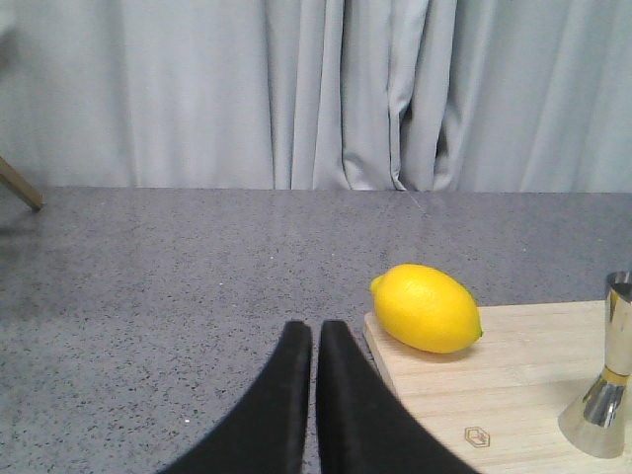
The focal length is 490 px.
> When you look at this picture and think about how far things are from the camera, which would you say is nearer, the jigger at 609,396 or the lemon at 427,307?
The jigger
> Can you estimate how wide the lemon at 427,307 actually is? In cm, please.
Roughly 8.1 centimeters
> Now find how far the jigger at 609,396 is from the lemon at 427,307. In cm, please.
Roughly 12.6 centimeters
